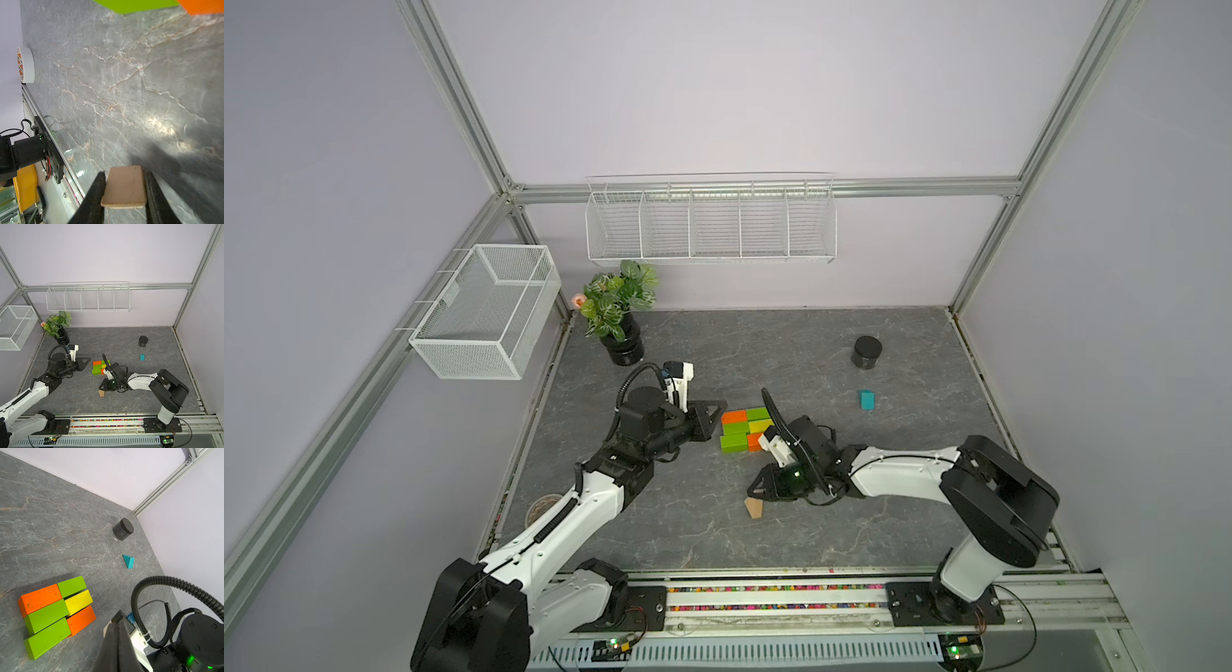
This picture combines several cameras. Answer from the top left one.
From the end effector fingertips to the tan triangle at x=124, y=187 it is 0.013 metres.
